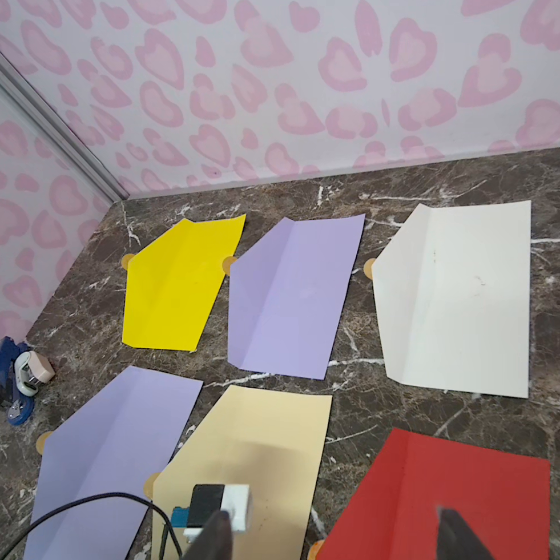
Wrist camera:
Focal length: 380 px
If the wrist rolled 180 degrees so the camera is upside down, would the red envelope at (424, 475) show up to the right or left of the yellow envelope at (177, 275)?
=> left
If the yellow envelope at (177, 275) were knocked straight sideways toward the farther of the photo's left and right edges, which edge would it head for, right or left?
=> right
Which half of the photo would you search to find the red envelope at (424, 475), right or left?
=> right
